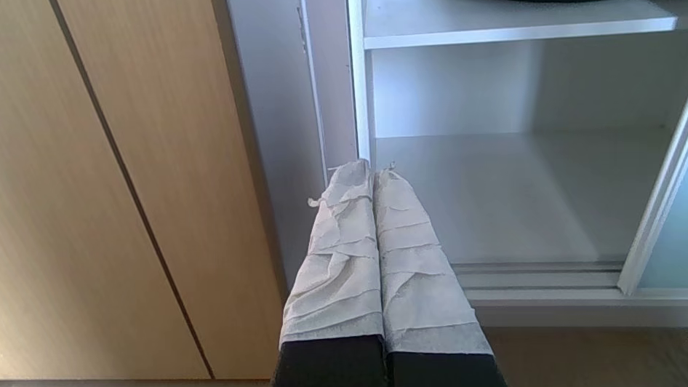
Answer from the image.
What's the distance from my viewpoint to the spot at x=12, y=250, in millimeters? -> 574 millimeters
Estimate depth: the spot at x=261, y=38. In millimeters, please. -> 557 millimeters
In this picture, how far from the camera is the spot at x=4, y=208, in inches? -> 21.3 inches
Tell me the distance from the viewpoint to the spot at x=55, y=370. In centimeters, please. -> 72.4 centimeters
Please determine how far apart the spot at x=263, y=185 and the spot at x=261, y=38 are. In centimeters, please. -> 17.4 centimeters
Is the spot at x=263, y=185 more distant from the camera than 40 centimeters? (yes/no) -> yes
